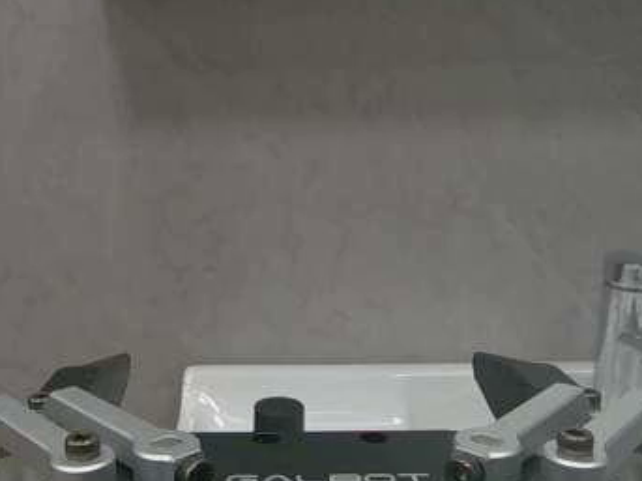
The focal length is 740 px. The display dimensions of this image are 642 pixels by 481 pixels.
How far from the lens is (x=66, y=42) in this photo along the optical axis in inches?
22.66

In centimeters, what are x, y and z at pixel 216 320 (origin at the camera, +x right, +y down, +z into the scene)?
(-9.3, 7.1, 64.7)

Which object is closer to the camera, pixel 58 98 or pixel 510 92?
pixel 58 98

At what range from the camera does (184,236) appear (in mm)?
627

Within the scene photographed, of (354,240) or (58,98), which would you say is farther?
(354,240)

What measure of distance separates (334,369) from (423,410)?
0.286ft

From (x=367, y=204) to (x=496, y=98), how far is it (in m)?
0.149

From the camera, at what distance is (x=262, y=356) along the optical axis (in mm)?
662

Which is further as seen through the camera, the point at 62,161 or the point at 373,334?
the point at 373,334

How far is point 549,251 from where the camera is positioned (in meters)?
0.695

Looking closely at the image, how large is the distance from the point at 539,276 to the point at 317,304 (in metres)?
0.211

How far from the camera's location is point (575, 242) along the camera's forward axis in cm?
69.6

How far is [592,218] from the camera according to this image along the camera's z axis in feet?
2.270

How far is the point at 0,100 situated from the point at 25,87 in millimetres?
22

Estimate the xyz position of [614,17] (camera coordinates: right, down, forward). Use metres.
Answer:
(0.260, -0.197, 0.654)

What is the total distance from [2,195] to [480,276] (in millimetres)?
428

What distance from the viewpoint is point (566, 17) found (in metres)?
0.648

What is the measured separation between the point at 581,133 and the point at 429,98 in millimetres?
145

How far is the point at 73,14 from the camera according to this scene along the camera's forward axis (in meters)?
0.572

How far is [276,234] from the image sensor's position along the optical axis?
0.643 m

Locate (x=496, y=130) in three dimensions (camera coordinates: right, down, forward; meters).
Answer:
(0.157, -0.099, 0.663)
